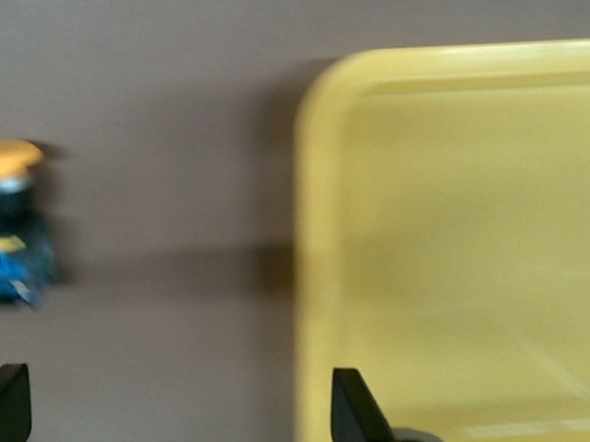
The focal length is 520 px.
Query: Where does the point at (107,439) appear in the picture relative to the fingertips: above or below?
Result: Below.
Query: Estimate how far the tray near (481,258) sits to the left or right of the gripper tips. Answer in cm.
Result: Right by 15.6 cm.
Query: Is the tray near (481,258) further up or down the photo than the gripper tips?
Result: Up.
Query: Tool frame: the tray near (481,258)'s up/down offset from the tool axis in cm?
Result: Up by 1.0 cm.
